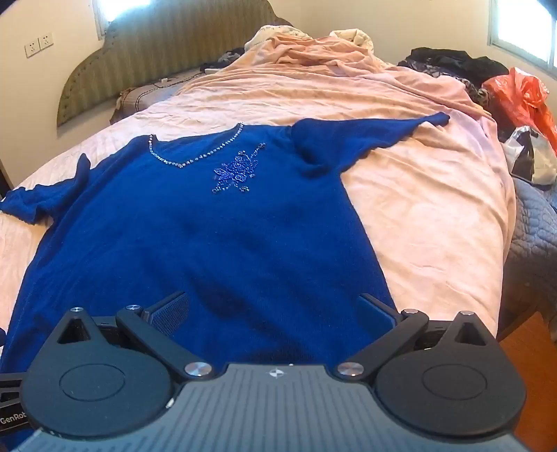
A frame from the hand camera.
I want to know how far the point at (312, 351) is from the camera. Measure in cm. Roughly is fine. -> 16 centimetres
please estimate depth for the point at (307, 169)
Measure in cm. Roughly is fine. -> 31 centimetres
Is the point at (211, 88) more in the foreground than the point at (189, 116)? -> No
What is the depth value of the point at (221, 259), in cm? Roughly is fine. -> 23 centimetres
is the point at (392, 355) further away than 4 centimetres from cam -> Yes
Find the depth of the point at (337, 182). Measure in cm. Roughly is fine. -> 29 centimetres
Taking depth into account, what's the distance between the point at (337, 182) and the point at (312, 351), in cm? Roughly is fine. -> 19 centimetres
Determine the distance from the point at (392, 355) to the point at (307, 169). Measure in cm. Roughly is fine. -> 28 centimetres
